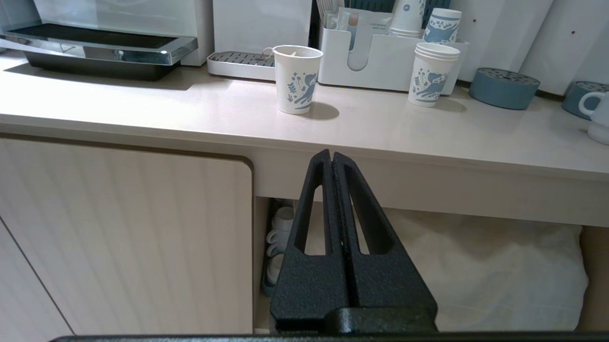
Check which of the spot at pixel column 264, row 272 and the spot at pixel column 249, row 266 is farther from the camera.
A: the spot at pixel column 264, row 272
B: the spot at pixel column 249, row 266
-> A
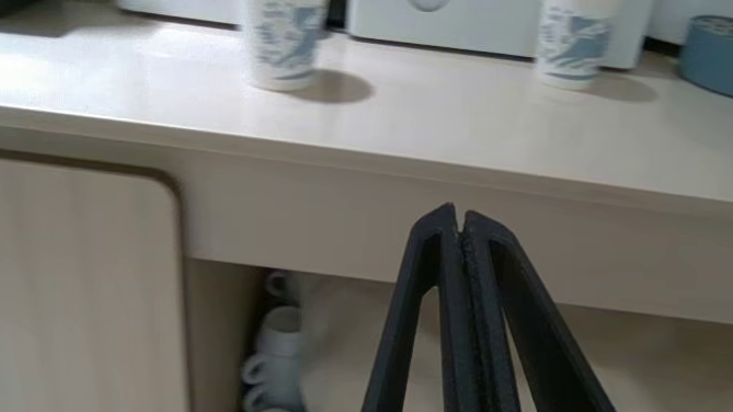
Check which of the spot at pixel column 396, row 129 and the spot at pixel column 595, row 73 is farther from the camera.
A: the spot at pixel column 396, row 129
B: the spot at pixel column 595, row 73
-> B
